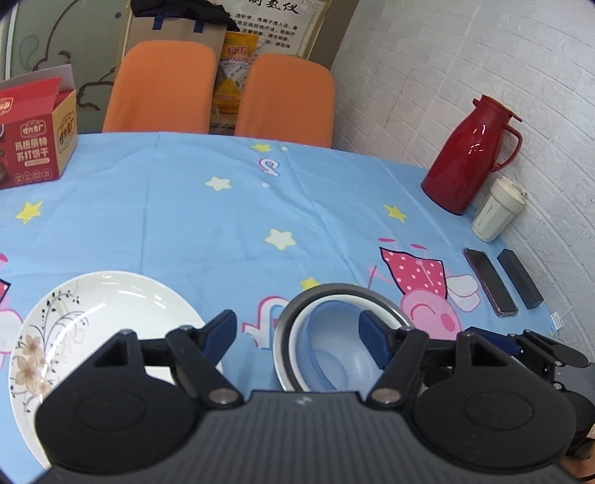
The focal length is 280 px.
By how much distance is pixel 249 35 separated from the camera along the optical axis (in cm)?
98.4

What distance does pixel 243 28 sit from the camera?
3.168ft

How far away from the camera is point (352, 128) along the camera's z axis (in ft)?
3.633

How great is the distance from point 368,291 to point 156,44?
94.0 cm

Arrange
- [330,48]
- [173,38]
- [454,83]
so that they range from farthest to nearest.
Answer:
[330,48] > [173,38] > [454,83]

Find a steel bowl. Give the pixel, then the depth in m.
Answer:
(289,320), 0.215 m

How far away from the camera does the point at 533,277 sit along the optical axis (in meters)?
0.475

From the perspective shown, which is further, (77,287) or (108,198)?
(108,198)

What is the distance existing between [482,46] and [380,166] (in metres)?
0.507

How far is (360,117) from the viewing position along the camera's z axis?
1.048 m

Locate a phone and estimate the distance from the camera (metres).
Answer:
(490, 283), 0.419 metres

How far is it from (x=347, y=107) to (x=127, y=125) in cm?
91.2

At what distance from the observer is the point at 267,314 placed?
0.261 m

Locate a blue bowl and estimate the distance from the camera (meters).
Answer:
[334, 349], 0.249 meters

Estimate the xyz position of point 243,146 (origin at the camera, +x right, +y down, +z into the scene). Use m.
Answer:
(-0.122, -0.190, 0.489)

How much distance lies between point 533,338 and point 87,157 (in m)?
0.631

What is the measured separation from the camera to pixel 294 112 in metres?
0.919

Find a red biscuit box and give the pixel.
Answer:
(33, 138)

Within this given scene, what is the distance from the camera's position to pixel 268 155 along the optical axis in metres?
0.492

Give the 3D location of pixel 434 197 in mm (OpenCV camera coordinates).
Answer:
(301, -117, 600)

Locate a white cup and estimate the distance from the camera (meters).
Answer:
[496,210], 0.500 meters

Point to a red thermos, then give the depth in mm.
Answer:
(469, 156), 519 mm

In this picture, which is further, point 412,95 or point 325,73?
point 325,73
